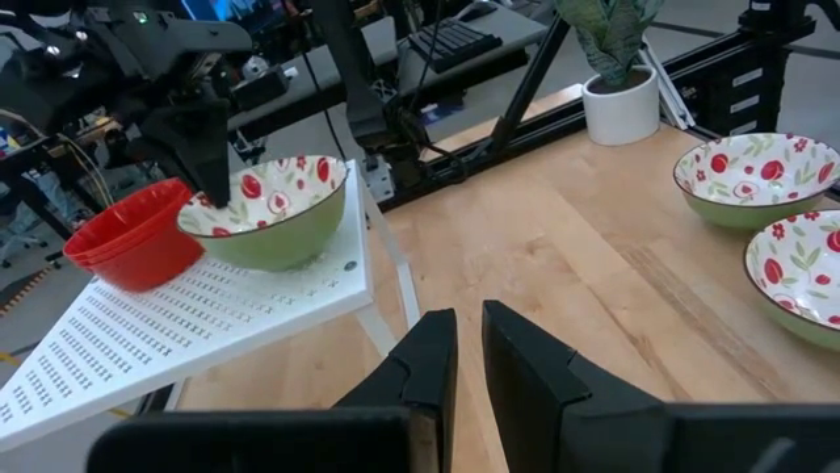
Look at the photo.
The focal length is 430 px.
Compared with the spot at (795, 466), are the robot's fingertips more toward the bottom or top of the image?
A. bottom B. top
B. top
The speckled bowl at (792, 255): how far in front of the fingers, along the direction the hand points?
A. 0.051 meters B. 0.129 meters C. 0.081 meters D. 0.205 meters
D. 0.205 meters
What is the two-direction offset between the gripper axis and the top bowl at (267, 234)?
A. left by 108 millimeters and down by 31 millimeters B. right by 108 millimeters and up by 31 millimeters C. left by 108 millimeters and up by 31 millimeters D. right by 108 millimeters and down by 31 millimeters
A. left by 108 millimeters and down by 31 millimeters
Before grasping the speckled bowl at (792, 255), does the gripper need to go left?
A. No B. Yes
A. No
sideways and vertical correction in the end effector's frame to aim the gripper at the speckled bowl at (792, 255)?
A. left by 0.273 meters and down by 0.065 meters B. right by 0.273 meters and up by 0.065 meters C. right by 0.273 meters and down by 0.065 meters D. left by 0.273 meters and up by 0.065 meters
C. right by 0.273 meters and down by 0.065 meters
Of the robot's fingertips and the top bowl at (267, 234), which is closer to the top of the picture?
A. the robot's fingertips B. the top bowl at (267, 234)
B. the top bowl at (267, 234)
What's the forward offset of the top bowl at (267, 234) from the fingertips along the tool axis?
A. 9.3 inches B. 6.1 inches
B. 6.1 inches
